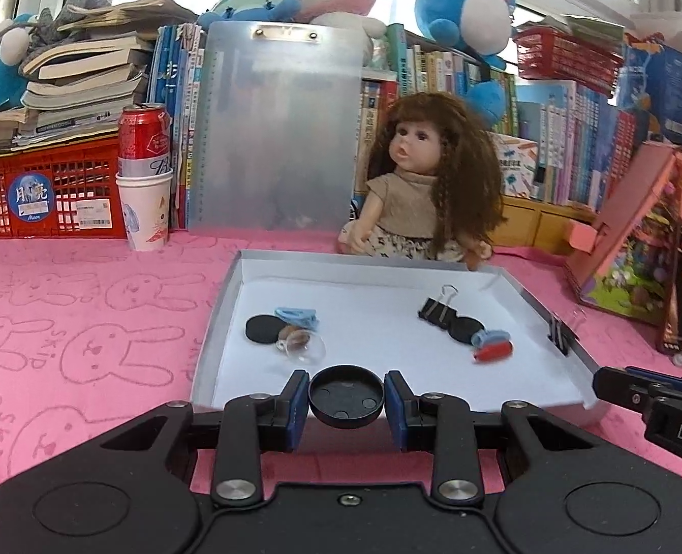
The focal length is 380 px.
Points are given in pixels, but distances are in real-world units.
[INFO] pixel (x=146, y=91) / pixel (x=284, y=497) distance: 0.534 m.
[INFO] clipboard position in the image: (x=280, y=135)
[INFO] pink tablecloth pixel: (x=72, y=324)
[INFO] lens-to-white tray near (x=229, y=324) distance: 0.309 m.
